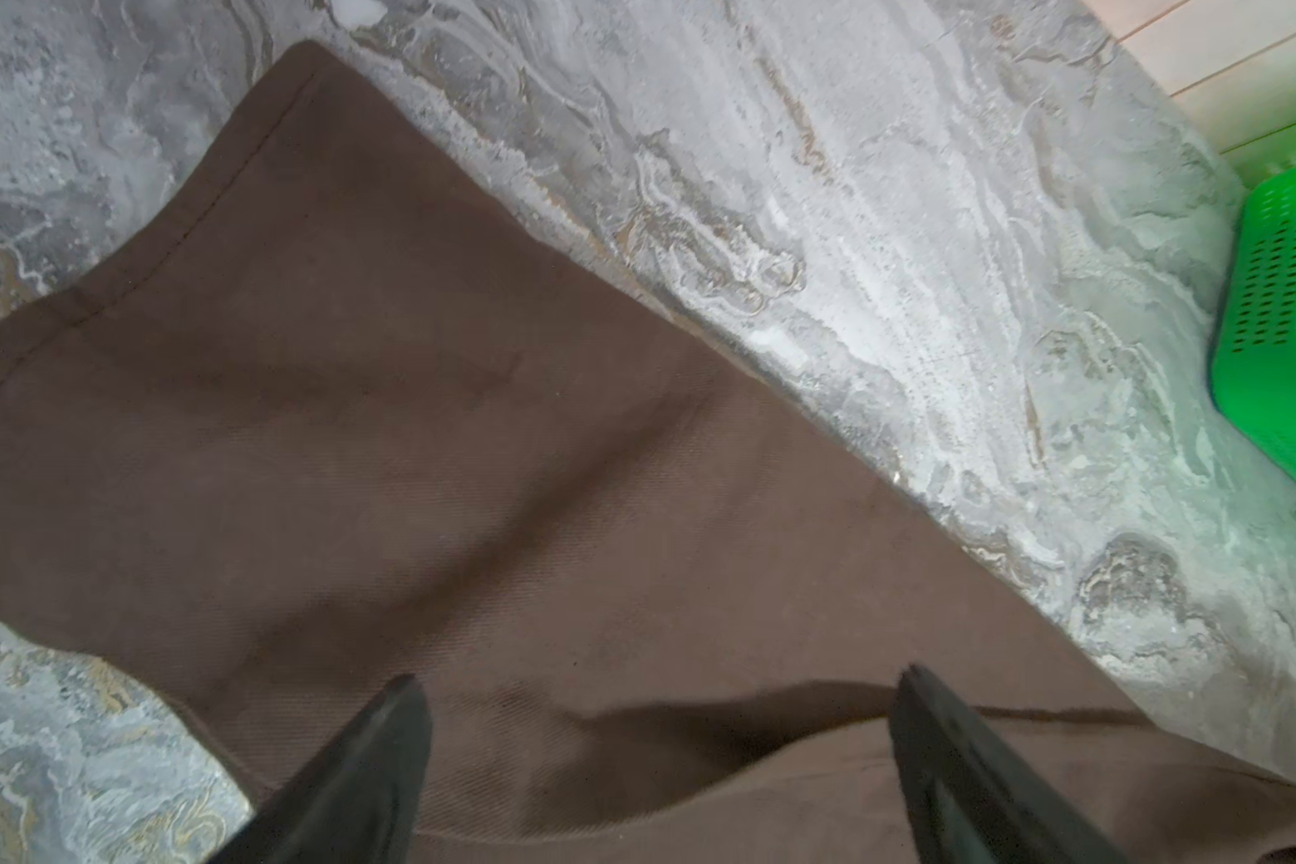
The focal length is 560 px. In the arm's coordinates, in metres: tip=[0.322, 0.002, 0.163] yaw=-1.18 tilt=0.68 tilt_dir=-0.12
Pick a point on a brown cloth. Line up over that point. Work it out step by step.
Brown cloth: pixel (340, 450)
Where the gripper would land: (523, 558)
Offset right in the image ~ -0.068 m
Offset up in the image ~ 0.041 m
Image right, in the arm's axes = (cos(yaw), sin(yaw)) = (cos(-1.18), sin(-1.18)) = (0.381, -0.925)
Image up, in the arm's axes = (-sin(yaw), cos(yaw)) = (0.925, 0.381)
Move = offset right * image right + offset up * image up = -0.068 * (0.381, -0.925) + 0.041 * (0.925, 0.381) = (0.012, 0.079) m
New position = tip + move = (0.322, 0.002) + (0.012, 0.079) = (0.334, 0.081) m
Distance to move = sqrt(0.012**2 + 0.079**2) = 0.080 m
Lined up before the move (within 0.02 m)? 0.080 >= 0.02, so no
